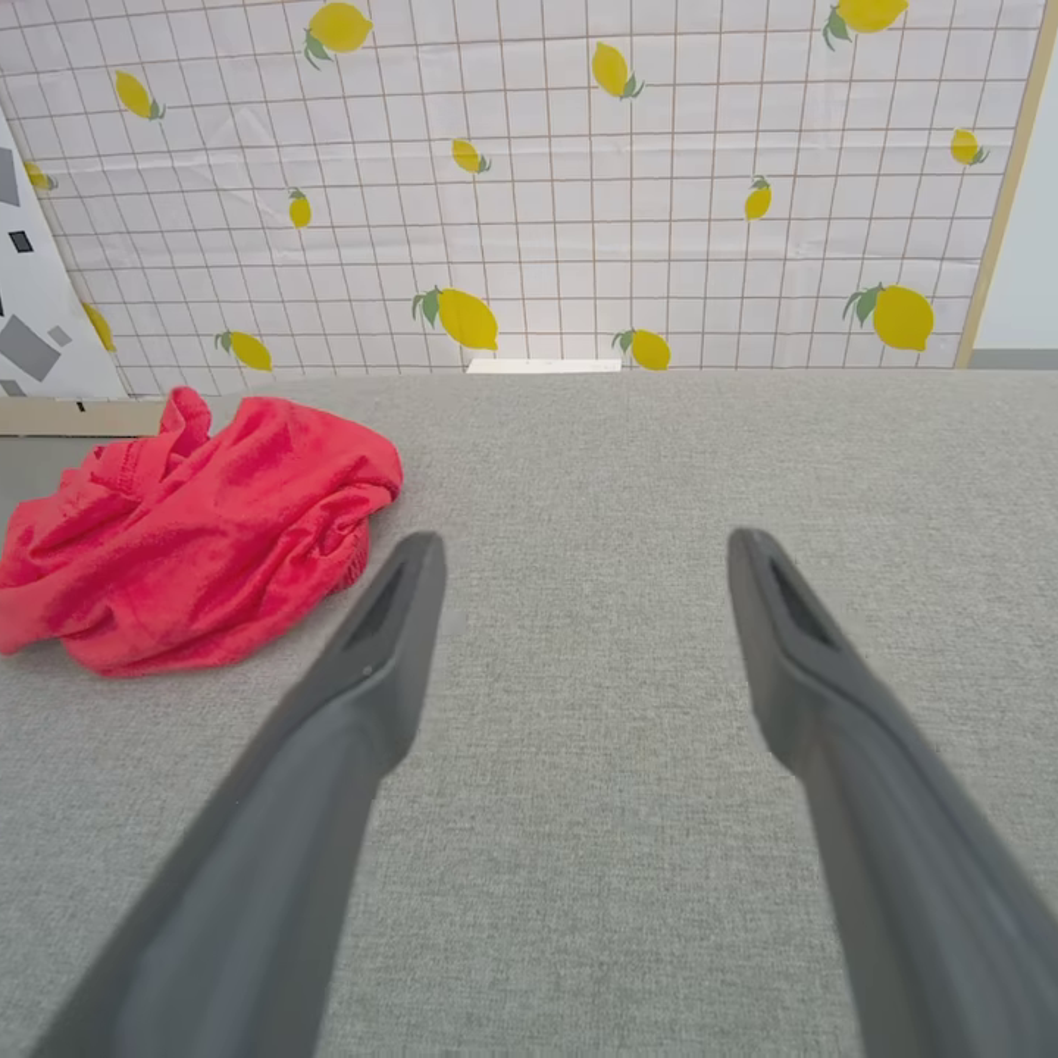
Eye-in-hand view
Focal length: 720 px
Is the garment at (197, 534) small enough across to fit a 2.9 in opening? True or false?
False.

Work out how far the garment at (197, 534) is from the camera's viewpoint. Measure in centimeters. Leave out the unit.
28.0

